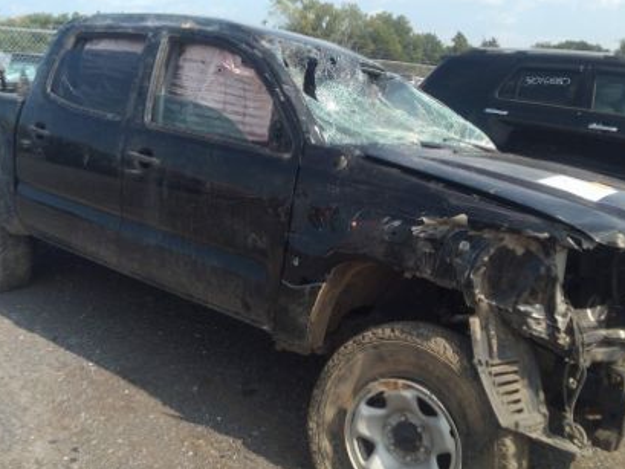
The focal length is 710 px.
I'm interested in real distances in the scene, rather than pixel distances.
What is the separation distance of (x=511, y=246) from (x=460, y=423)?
696 millimetres

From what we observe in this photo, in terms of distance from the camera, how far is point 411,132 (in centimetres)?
377

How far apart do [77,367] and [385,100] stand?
2300 millimetres

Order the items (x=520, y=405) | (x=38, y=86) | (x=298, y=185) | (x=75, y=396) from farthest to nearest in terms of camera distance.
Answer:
(x=38, y=86)
(x=75, y=396)
(x=298, y=185)
(x=520, y=405)

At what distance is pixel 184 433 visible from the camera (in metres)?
3.46

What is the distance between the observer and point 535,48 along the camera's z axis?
25.9 ft

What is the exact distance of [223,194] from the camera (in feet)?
11.1

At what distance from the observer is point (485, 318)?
103 inches

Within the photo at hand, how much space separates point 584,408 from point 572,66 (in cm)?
542

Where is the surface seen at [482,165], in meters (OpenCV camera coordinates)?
(0.78, -0.32, 3.26)

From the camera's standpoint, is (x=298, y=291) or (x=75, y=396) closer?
(x=298, y=291)

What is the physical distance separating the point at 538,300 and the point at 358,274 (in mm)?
828

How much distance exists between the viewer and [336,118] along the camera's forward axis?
11.2 ft

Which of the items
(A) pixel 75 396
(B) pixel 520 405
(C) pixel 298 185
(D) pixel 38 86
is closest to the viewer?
(B) pixel 520 405

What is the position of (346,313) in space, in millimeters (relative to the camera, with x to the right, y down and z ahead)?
(156, 364, 3294)

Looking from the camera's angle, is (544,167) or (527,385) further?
(544,167)

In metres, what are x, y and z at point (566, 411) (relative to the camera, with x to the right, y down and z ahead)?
(0.94, 0.66, 2.66)

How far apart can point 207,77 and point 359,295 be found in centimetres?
140

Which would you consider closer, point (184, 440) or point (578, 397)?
point (578, 397)

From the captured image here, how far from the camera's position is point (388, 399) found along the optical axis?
2.87 m

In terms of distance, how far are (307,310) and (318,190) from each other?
1.73 ft

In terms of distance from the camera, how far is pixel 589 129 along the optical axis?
7.13 metres

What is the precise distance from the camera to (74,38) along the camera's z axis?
14.6 feet
